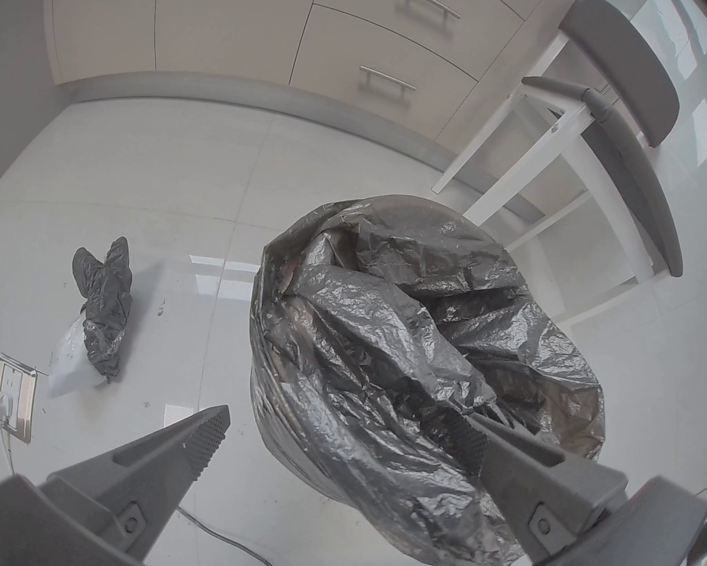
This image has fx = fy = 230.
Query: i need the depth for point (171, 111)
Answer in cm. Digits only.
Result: 44.6
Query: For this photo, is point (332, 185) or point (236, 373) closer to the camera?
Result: point (236, 373)
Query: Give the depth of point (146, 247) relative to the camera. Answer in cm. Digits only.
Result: 29.5
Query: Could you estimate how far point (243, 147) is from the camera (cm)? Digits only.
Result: 47.8
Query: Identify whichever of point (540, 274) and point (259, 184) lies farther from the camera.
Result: point (540, 274)
